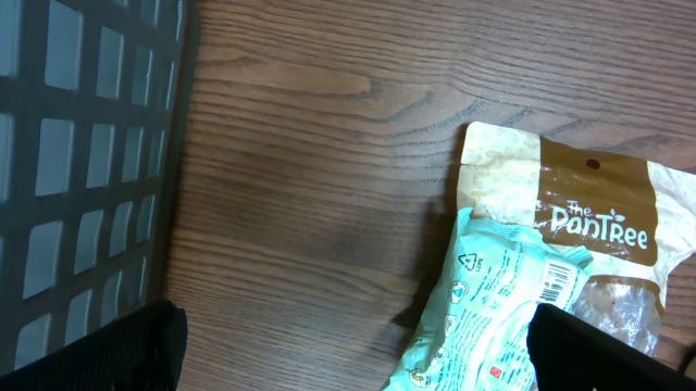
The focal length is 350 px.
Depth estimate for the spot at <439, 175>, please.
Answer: 229 mm
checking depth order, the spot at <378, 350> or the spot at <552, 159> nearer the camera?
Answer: The spot at <552, 159>
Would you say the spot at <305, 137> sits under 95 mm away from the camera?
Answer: No
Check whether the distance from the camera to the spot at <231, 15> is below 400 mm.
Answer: Yes
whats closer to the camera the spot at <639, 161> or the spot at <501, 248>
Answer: The spot at <501, 248>
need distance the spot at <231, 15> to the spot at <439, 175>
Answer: 170 mm
